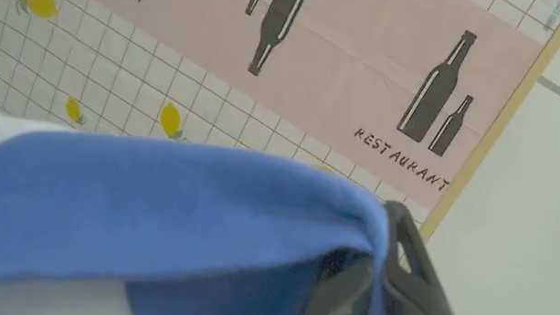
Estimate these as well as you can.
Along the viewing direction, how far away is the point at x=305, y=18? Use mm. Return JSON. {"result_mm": 702}
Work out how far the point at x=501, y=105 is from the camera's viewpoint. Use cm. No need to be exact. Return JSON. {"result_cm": 62}
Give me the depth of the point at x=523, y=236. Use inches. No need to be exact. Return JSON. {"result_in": 31}
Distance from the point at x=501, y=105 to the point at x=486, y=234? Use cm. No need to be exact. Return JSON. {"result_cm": 31}
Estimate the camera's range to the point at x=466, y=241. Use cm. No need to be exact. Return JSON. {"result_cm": 82}
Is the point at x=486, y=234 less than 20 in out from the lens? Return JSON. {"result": false}
